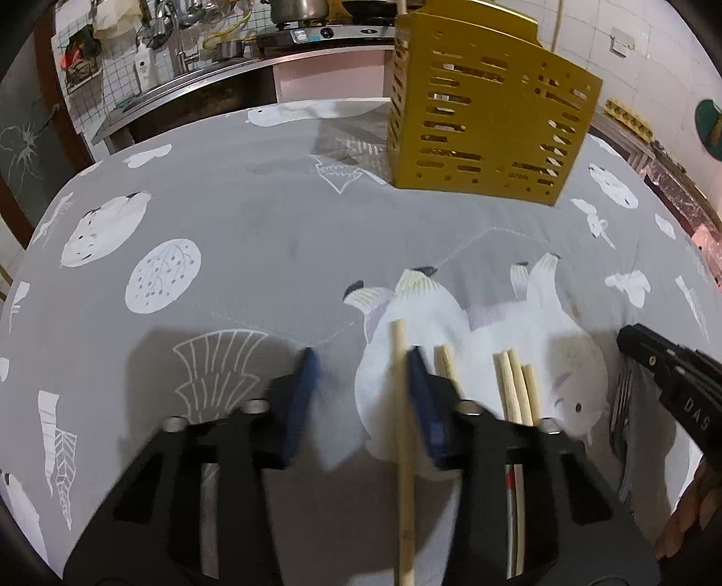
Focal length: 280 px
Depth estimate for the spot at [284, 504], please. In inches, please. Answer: 3.3 inches
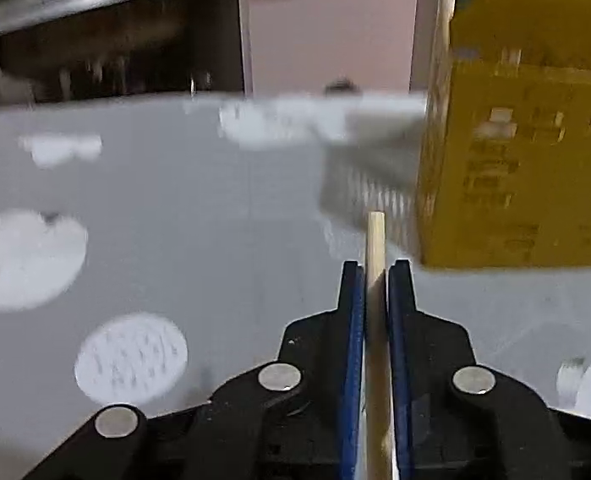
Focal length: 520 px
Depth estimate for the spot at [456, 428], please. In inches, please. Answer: 2.7 inches
